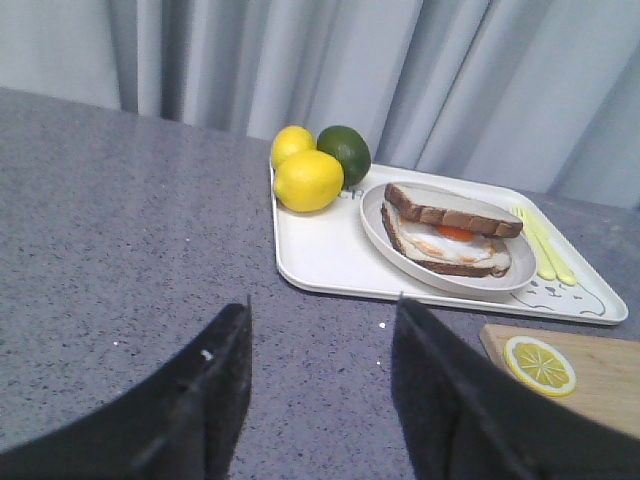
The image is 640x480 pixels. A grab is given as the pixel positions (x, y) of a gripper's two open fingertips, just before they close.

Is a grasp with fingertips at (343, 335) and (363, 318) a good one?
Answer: No

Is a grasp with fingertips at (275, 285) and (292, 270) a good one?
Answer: Yes

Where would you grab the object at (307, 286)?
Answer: [[300, 312], [332, 277]]

